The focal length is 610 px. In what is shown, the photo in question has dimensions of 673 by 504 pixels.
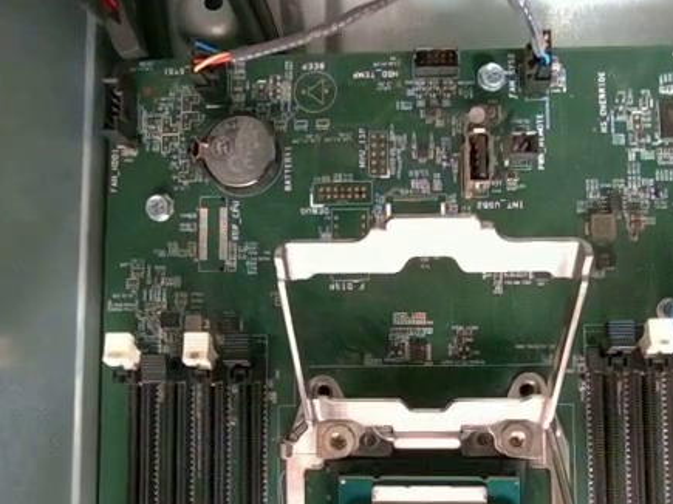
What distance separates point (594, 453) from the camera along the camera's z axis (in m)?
0.153

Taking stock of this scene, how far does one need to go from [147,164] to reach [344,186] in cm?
5.7

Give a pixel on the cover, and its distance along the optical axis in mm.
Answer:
[432, 240], 115 mm

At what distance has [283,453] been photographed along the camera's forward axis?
0.160 metres

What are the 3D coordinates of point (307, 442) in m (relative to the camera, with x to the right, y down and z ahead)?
(-0.008, 0.051, 0.162)

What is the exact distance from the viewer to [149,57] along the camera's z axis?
19.5 centimetres

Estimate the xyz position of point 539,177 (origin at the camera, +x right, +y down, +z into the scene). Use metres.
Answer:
(0.057, -0.021, 0.168)

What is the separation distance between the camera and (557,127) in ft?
0.557

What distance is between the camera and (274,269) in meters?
0.174

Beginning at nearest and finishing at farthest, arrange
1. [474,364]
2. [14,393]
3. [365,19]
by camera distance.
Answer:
1. [14,393]
2. [474,364]
3. [365,19]

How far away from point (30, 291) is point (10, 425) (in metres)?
0.031

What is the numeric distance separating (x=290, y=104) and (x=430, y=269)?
0.062m

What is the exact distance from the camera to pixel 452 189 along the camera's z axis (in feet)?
0.560

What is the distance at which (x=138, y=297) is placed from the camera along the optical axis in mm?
177

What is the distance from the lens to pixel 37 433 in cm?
15.0

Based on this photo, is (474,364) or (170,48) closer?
(474,364)

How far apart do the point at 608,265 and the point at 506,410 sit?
49mm

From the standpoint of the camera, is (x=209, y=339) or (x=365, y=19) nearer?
(x=209, y=339)
